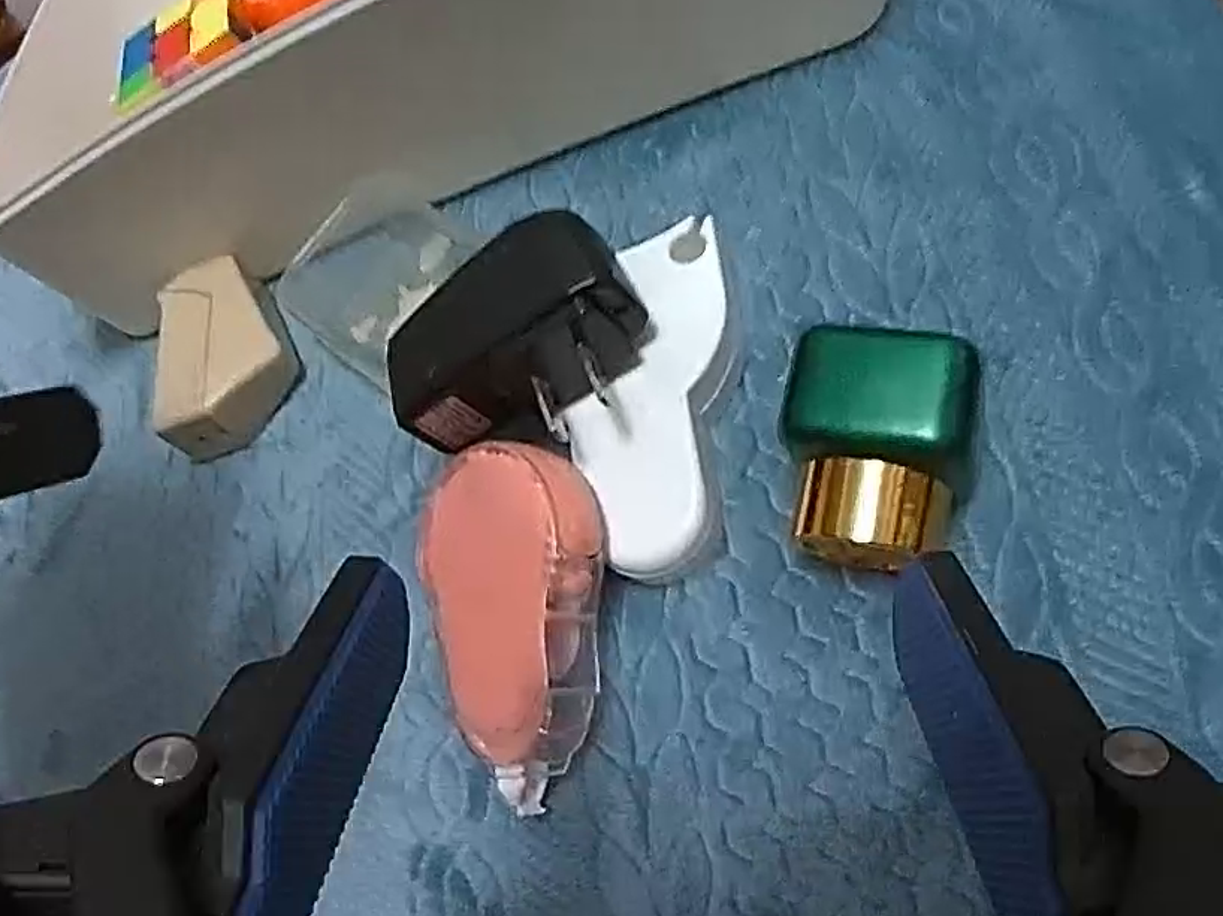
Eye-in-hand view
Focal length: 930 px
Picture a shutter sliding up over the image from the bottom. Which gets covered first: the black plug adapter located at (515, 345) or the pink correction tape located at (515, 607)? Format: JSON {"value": "the pink correction tape"}
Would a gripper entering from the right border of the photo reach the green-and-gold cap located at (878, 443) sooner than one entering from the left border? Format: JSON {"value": "yes"}
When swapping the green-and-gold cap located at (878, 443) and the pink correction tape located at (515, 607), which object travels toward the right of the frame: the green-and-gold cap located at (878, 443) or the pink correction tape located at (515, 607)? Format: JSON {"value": "the pink correction tape"}
